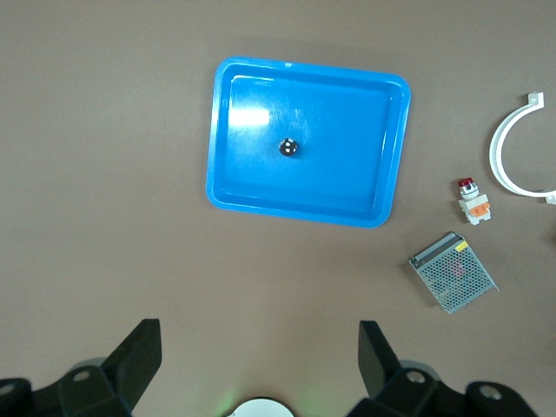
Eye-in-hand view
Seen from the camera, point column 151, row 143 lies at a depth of 62.2 cm.
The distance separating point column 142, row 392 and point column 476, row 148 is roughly 64.5 cm.
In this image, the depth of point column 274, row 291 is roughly 66.5 cm.
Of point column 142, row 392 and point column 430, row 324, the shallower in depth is point column 142, row 392.
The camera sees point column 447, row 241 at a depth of 61.6 cm.
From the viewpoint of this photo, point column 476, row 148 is 59.9 cm away.
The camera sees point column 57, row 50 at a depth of 59.8 cm.
